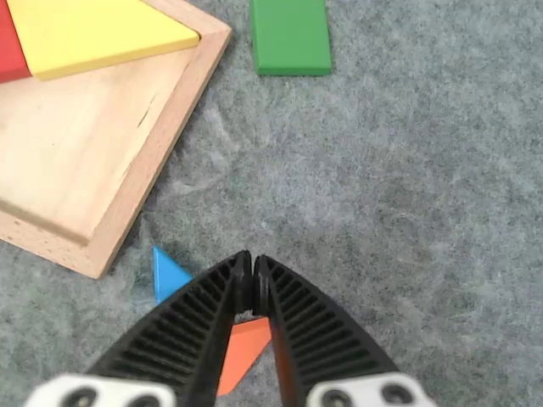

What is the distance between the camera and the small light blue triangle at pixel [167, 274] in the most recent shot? 0.154 meters or so.
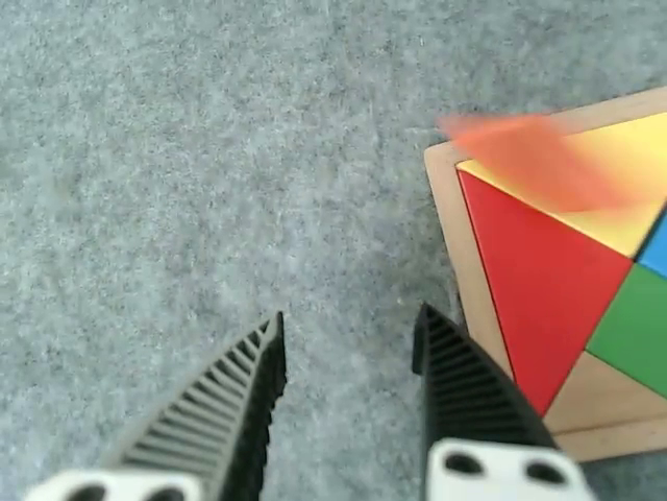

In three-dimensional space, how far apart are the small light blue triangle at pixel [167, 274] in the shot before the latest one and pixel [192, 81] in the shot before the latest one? The distance is about 0.082 meters.
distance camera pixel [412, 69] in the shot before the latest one The depth is 0.200 meters.
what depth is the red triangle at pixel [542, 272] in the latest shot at Maybe 0.169 meters.
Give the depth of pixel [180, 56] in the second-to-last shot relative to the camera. 0.172 meters, roughly.
